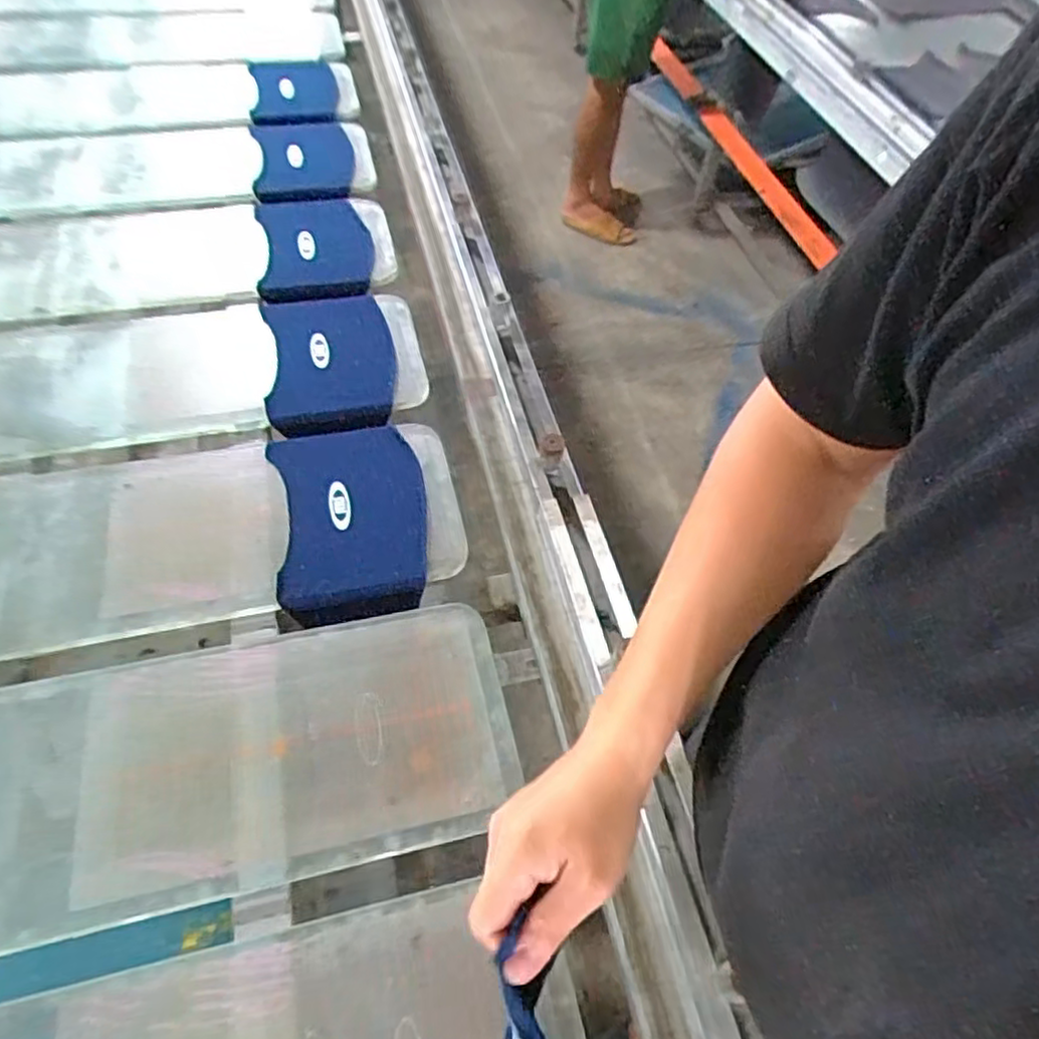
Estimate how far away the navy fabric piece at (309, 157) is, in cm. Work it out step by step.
Opposite edges: (261, 162), (354, 162)
Real size ≈ 14.1 cm
Apparent size = 354 - 261 = 93 px
Focal length ≈ 700 px
Depth = focal length * real size / apparent size = 700 * 14.1 / 93 = 106.1 cm
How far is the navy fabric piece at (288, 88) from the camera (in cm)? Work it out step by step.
Opposite edges: (256, 92), (339, 92)
Real size ≈ 13.7 cm
Apparent size = 339 - 256 = 83 px
Depth = focal length * real size / apparent size = 700 * 13.7 / 83 = 115.5 cm
